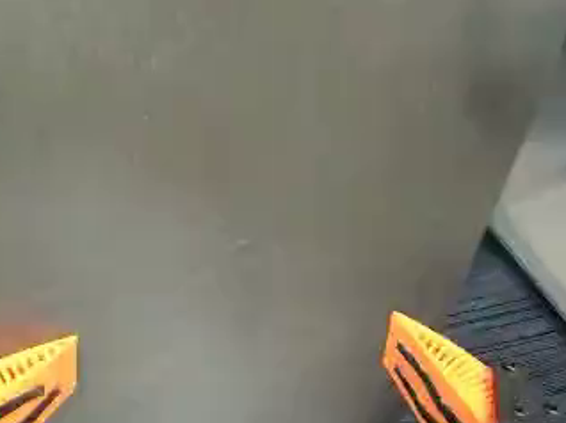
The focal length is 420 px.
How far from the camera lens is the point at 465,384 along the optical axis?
0.140m

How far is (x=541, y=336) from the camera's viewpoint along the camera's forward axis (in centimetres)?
113.1

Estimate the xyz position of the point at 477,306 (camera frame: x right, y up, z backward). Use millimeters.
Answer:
(506, -255, -1202)

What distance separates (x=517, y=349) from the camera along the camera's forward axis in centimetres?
111.3

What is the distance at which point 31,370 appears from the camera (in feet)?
0.441

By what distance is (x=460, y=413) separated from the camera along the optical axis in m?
0.136

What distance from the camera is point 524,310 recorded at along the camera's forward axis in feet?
3.890

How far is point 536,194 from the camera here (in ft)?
3.964

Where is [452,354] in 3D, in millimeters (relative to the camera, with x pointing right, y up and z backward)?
(57, -49, -154)

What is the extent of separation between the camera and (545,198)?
3.886ft

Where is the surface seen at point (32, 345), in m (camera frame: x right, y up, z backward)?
(-0.094, -0.051, -0.145)

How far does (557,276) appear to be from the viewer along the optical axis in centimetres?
116.2
